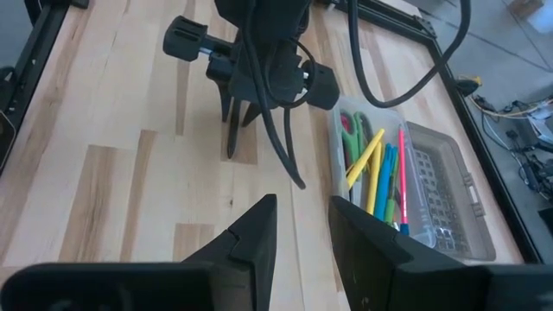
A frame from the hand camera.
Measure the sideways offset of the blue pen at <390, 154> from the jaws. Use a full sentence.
The sideways correction needed to align the end effector with the blue pen at <390, 154> is 0.157m right.
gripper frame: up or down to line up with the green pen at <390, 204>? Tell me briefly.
The gripper should go down.
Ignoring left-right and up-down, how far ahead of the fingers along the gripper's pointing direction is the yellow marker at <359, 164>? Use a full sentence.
Along where the gripper points, the separation between its tips and the yellow marker at <359, 164> is 0.251m.
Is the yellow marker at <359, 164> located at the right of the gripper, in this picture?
yes
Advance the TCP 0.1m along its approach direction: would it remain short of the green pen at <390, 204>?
yes
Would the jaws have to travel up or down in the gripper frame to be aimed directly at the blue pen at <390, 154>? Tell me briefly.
Go down.
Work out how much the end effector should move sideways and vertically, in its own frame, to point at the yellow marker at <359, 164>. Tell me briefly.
Shift 0.097m right and 0.084m down.
